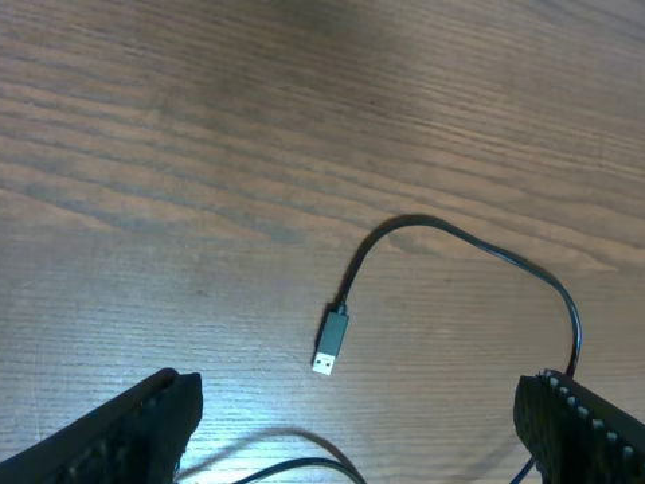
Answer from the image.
Q1. Between the spot at x=425, y=123 and the spot at x=511, y=367, what's the distance in inches?
A1. 7.6 inches

Q2. How much further away from here is the spot at x=511, y=367 than the spot at x=100, y=129 in inches?
A2. 2.7 inches

Q3. Is it the spot at x=640, y=239 or the spot at x=31, y=45 that's closer to the camera?
A3. The spot at x=31, y=45

